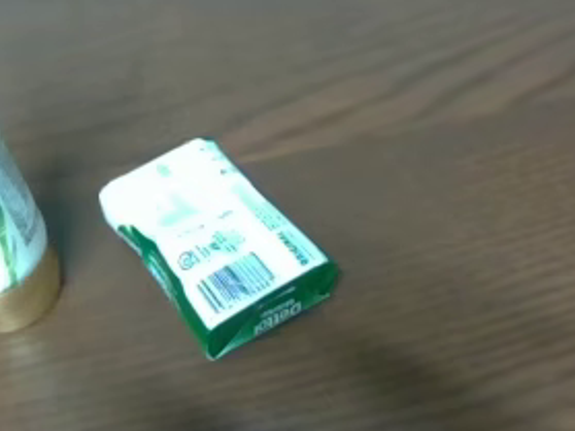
> Can you tell how much farther the camera is from the spot at pixel (499, 71) than from the small green-and-white carton located at (221, 252)?
117 millimetres
> Okay, the spot at pixel (106, 48) versus the spot at pixel (244, 201): which one's closer to the camera?
the spot at pixel (244, 201)
> Does the spot at pixel (355, 170) appear deeper in the image than the spot at pixel (458, 380)? Return a boolean.
true
> Work out how far the spot at pixel (363, 83) is from the camera's viewpoint.
356 millimetres
> Tell me how far into the scene the spot at pixel (425, 56) sits, measured from the camera.
369 millimetres
